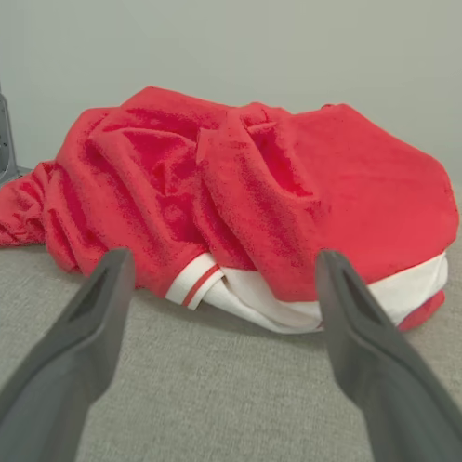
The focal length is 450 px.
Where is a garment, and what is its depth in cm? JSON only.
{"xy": [246, 189], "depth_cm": 24.4}
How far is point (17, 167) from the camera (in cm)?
99.6
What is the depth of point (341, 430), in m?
0.217
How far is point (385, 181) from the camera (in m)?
0.288
